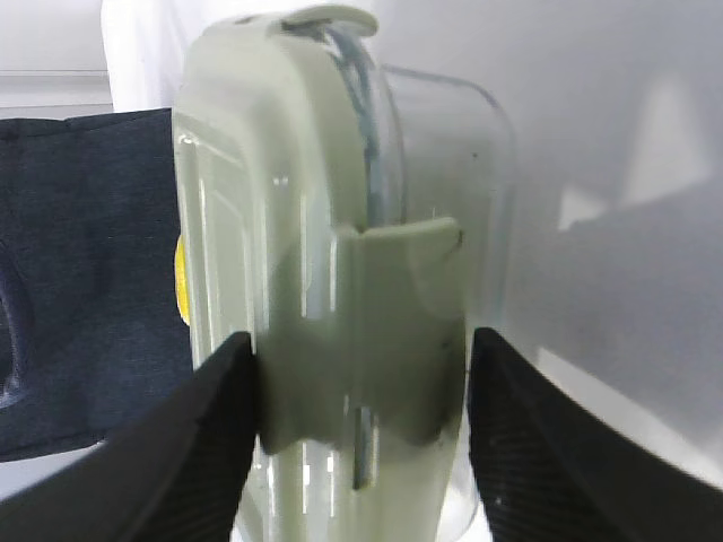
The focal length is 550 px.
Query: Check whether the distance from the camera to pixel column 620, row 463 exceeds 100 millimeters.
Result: no
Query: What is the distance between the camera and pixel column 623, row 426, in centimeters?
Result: around 11.4 centimeters
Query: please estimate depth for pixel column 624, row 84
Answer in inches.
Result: around 4.0 inches
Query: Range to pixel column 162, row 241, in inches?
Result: around 15.2 inches
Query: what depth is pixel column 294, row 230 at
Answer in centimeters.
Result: around 9.1 centimeters
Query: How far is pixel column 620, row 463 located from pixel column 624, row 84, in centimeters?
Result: around 6.7 centimeters
